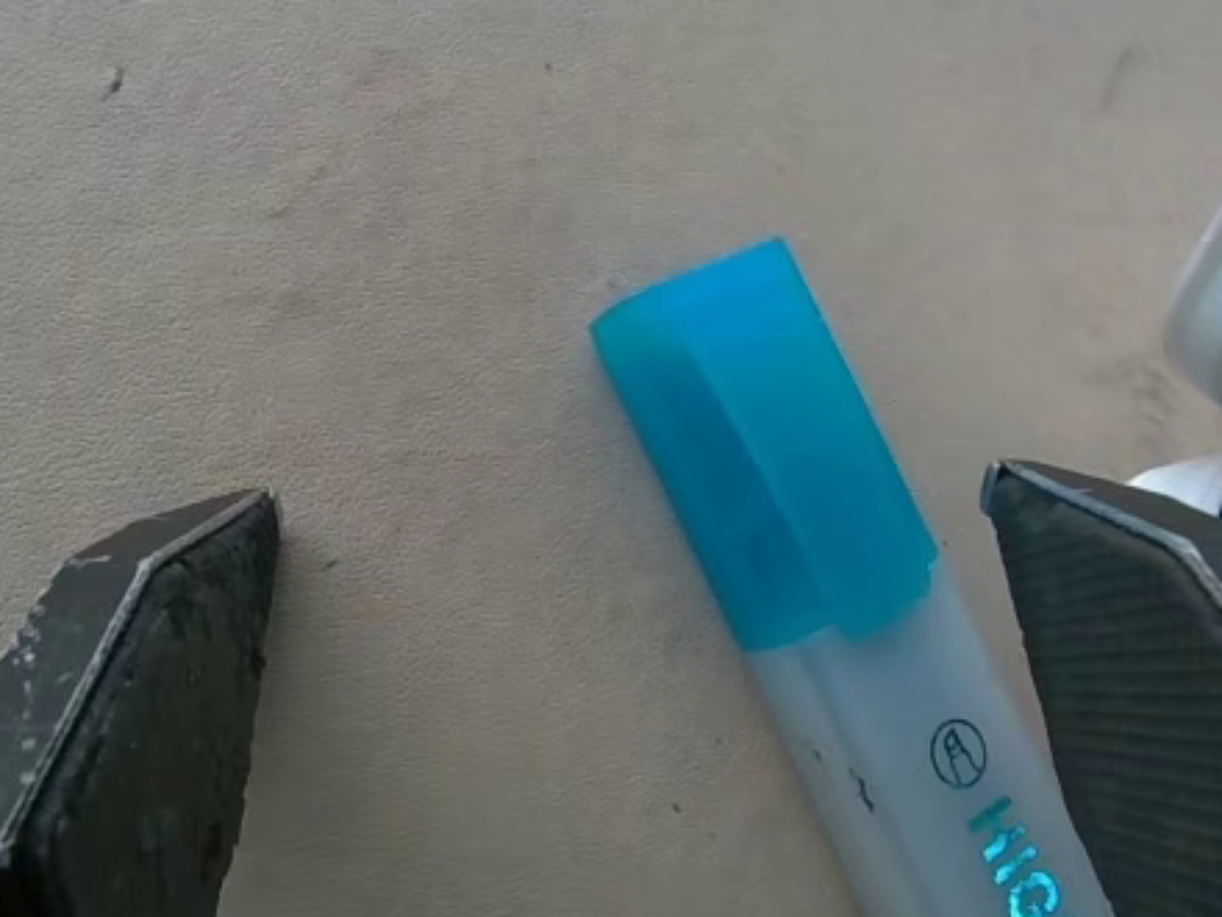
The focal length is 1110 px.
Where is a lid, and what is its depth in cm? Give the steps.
Pixel: (737, 387)
Opposite edges: (682, 275), (858, 638)
Apparent size = sqrt((858 - 682)**2 + (638 - 275)**2) = 403 px
Physical size ~ 3.9 cm
Depth = focal length * physical size / apparent size = 1110 * 3.9 / 403 = 10.7 cm
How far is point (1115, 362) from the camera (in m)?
0.142
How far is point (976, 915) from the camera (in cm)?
10.3
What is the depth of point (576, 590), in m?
0.109
